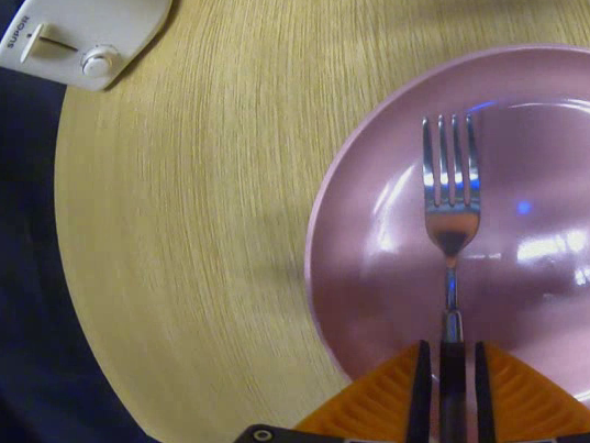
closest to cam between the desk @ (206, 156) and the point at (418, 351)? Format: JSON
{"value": "point at (418, 351)"}
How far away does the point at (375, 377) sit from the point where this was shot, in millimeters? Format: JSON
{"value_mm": 116}
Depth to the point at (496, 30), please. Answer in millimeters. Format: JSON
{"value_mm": 141}
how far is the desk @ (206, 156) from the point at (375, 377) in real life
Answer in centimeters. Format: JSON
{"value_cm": 19.0}
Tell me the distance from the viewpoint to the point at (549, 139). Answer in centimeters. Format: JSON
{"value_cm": 12.7}
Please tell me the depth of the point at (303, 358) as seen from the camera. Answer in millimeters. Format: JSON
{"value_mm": 216}
